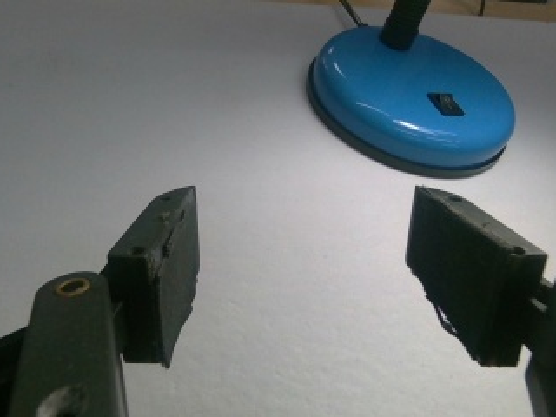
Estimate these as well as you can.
### So how far away from us is point <355, 33> in this picture?
Approximately 27.3 cm

### Is it the case that point <417, 386> is closer to the camera than point <457, 28>?
Yep

### I'd like the distance from the camera to point <337, 372>.
Approximately 14.4 cm

### What's the straight distance from point <355, 33> over to point <33, 16>?
Approximately 22.7 cm

